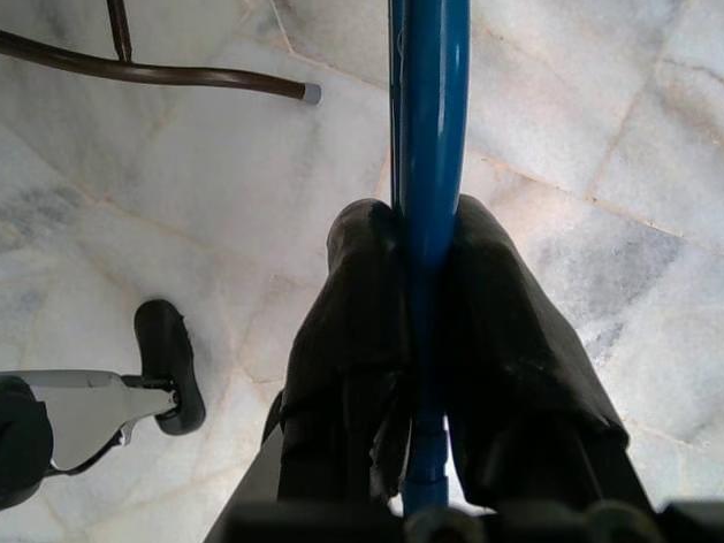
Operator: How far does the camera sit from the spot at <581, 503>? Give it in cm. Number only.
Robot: 7.1
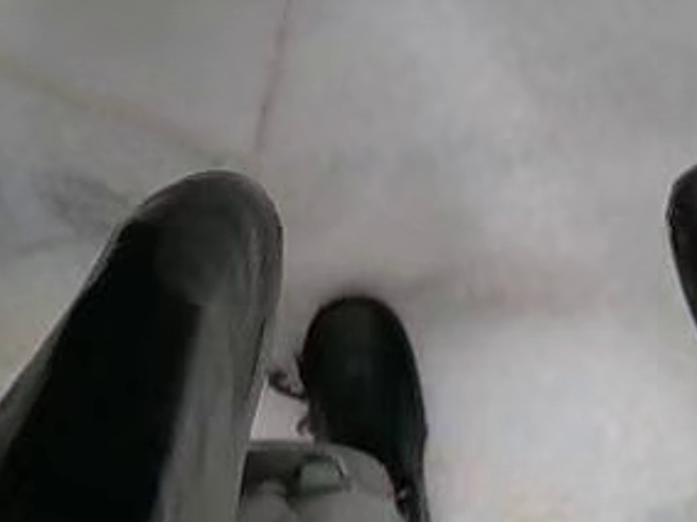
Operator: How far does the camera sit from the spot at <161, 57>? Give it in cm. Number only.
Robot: 62.5
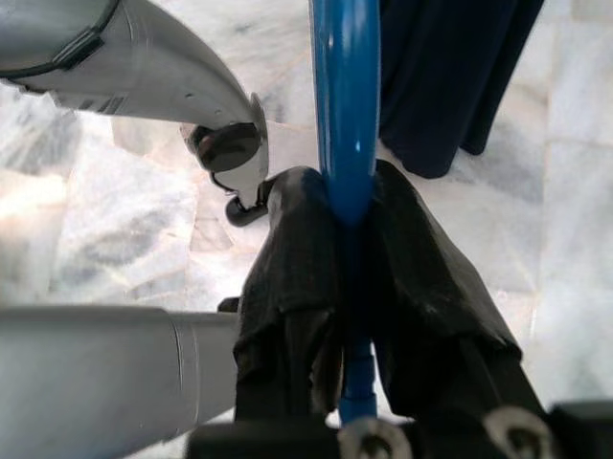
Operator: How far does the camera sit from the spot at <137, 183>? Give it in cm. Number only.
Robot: 88.2
